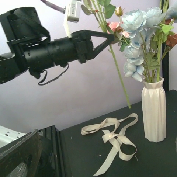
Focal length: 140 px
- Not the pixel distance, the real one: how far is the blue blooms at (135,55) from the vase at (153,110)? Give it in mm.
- 204 mm.
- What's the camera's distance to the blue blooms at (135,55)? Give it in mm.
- 401 mm.
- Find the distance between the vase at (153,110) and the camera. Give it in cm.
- 48.6 cm.
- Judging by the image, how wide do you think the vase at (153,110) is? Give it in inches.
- 3.1 in.
